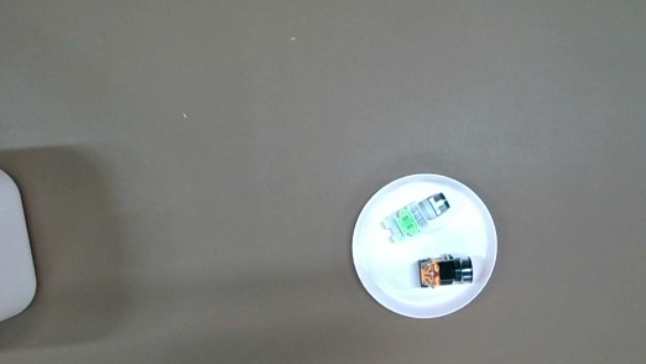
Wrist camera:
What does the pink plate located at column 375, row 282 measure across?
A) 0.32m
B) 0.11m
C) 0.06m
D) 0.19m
D
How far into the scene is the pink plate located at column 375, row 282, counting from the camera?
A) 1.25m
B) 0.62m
B
